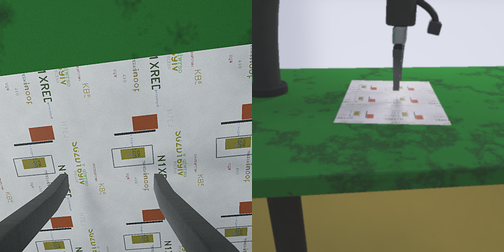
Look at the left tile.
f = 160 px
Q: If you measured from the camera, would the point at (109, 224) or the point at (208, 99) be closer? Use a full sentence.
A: Between the point at (208, 99) and the point at (109, 224), the nearer to the camera turns out to be the point at (208, 99).
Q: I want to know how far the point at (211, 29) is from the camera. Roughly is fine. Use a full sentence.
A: Seen from the camera, the point at (211, 29) lies at a depth of 0.13 meters.
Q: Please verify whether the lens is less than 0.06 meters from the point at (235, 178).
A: no
